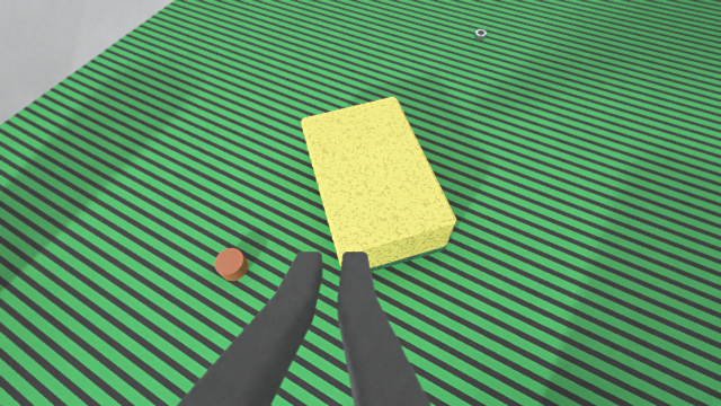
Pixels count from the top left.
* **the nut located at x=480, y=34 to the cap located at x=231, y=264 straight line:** 0.309 metres.
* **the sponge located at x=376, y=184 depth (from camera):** 0.216 metres.
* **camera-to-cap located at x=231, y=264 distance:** 0.224 metres.
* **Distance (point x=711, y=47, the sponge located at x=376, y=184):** 0.354 metres.
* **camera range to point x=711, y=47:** 0.327 metres.
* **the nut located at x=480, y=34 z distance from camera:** 0.350 metres.
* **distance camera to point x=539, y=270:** 0.226 metres.
